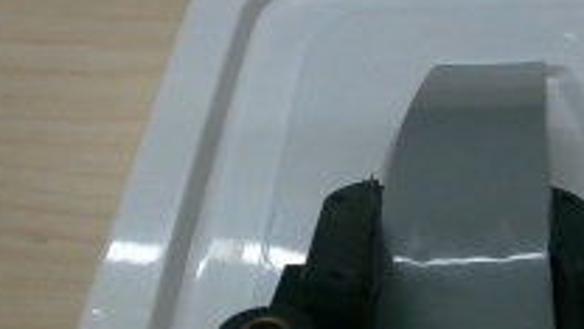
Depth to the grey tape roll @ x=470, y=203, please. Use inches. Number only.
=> 3.5
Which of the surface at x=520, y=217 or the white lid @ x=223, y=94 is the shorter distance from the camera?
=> surface at x=520, y=217
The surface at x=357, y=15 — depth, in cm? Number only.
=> 19.2
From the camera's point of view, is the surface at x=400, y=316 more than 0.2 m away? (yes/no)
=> no
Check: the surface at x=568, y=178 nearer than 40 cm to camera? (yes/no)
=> yes
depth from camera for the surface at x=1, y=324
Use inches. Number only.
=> 7.0
